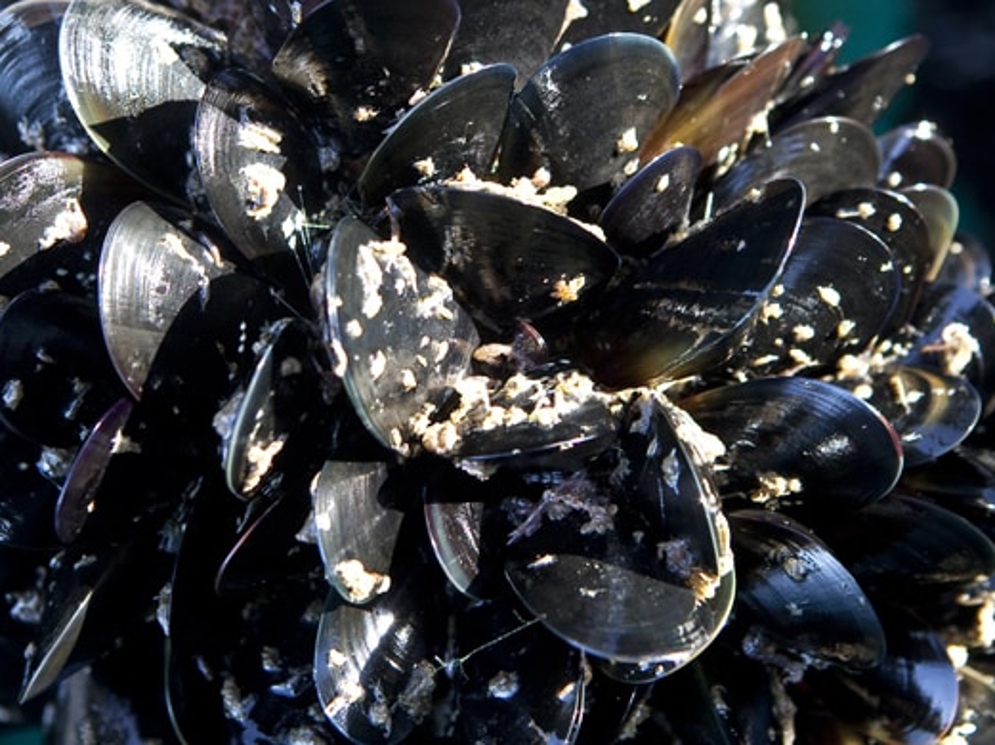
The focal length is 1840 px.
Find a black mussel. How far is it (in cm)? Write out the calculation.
Location: (627, 551)
Opposite edges: (612, 659), (650, 398)
Span in the image = √((650 − 612)² + (659 − 398)²) = 264 px
Physical span ≈ 5.5 cm
Depth = focal length × physical span / span in the image = 1840 × 5.5 / 264 = 38.3 cm
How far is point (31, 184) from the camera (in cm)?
40.8
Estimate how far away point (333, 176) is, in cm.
41.5
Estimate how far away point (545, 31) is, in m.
0.413
